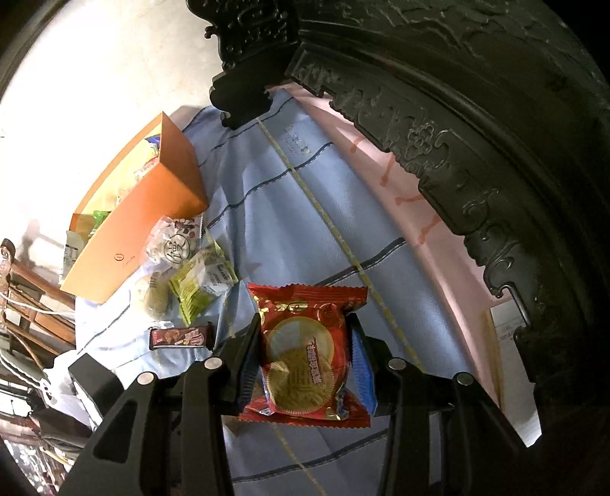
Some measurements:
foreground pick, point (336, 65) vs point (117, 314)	point (336, 65)
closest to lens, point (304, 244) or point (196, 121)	point (304, 244)
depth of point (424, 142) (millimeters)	183
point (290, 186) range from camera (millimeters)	305
